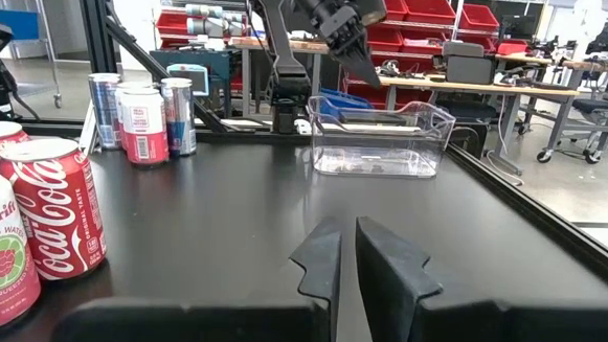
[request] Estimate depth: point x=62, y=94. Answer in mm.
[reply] Maybe 4065 mm.
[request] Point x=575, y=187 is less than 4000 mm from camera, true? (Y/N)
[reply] Y
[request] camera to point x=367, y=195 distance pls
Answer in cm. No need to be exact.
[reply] 53 cm, roughly.
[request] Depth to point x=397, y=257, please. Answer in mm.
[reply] Looks like 75 mm.
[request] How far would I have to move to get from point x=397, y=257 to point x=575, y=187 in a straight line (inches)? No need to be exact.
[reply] 109 in or so.
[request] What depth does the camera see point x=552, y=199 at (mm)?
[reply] That's 2003 mm.
